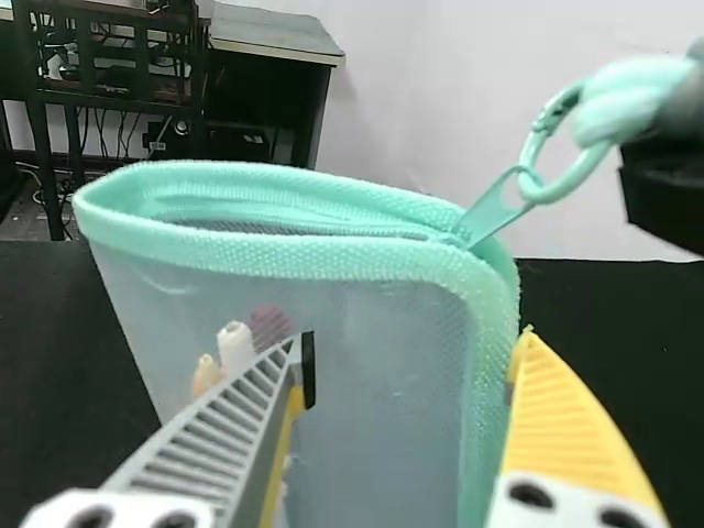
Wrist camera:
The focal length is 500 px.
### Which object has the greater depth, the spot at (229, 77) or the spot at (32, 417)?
the spot at (229, 77)

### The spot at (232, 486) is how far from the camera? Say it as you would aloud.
eight centimetres

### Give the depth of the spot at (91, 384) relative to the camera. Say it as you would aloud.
thirty-four centimetres

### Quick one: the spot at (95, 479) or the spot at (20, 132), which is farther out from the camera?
the spot at (20, 132)

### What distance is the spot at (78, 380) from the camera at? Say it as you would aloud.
thirty-four centimetres

